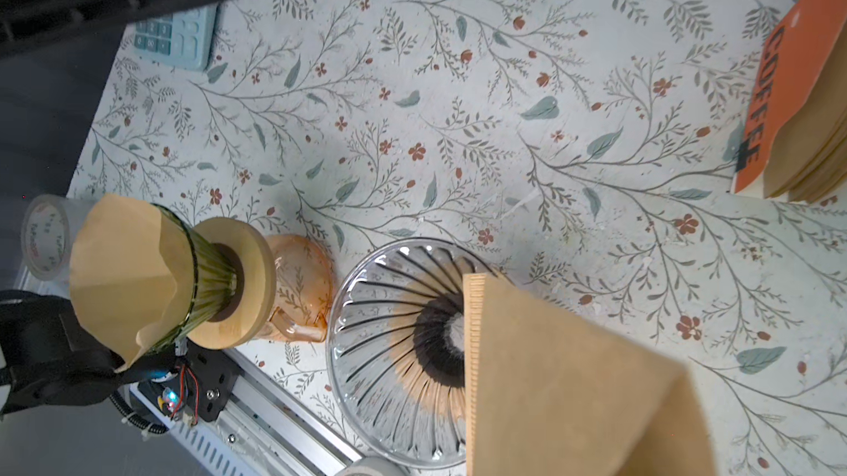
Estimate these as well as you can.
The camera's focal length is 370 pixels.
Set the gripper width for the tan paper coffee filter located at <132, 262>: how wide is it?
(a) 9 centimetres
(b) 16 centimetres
(a) 9 centimetres
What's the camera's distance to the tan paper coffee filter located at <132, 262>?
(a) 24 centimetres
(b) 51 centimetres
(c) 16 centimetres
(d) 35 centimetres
(a) 24 centimetres
